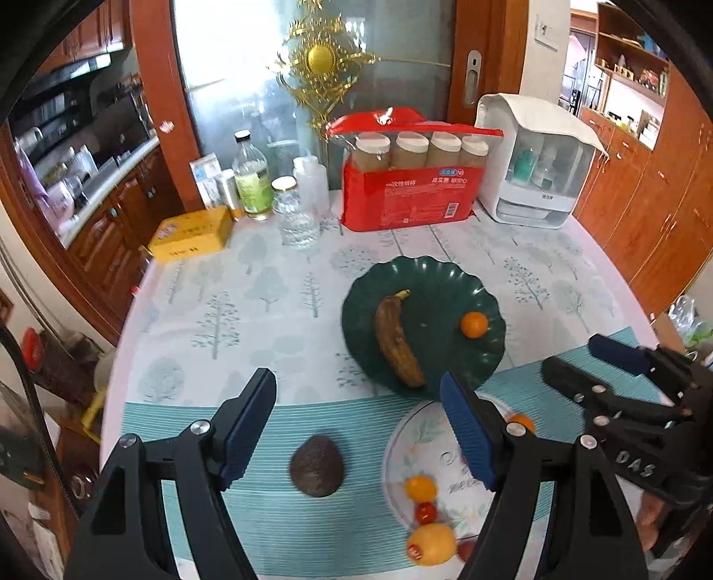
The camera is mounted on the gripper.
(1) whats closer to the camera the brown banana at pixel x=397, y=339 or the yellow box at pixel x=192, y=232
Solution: The brown banana, by the look of it.
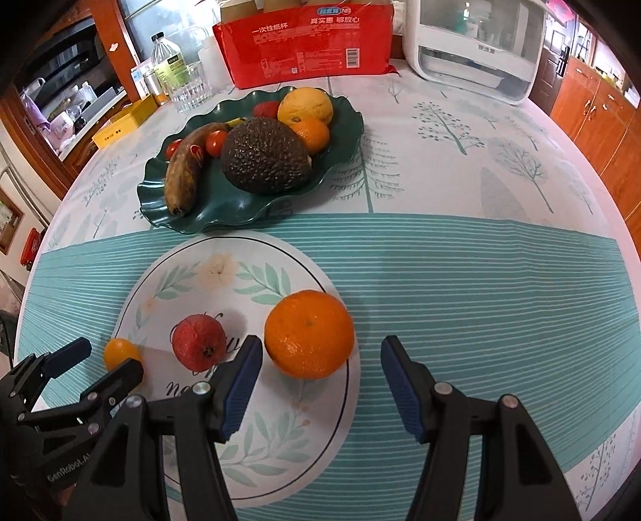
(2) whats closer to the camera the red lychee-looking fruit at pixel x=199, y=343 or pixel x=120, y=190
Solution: The red lychee-looking fruit at pixel x=199, y=343, by the look of it.
